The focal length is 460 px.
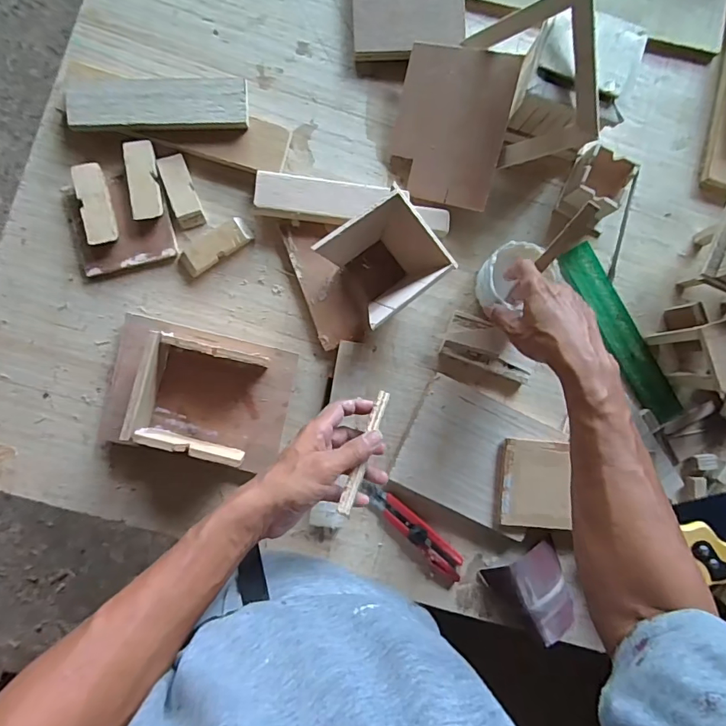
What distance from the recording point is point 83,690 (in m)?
0.282

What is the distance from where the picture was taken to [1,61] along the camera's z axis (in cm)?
132.3

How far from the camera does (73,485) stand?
53.4 cm

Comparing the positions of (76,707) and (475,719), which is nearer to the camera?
(475,719)

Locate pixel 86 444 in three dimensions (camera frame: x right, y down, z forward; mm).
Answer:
(-326, 96, 535)

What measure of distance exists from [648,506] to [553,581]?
24.3cm

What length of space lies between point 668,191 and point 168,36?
68.0 cm

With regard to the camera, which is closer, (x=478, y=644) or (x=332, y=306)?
(x=332, y=306)

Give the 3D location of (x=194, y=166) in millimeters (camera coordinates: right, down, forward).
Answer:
(-206, -240, 552)

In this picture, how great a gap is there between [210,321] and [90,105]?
11.02 inches

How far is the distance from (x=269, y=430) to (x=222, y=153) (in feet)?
1.117

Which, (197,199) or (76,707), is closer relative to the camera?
(76,707)

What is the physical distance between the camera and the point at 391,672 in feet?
0.847

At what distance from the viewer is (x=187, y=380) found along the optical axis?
0.535 metres

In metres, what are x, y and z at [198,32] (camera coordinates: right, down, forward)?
(-0.206, -0.414, 0.563)

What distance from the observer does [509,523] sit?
0.555 meters

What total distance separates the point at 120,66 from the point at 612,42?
1.868ft

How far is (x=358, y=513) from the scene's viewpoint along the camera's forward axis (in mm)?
568

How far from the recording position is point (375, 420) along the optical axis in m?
0.437

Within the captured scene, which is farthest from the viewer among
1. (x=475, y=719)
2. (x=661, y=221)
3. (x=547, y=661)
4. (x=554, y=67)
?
(x=547, y=661)

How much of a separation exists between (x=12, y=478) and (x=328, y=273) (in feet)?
1.441

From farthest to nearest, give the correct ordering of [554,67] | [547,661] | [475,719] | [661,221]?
[547,661] → [661,221] → [554,67] → [475,719]

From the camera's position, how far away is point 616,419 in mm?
402
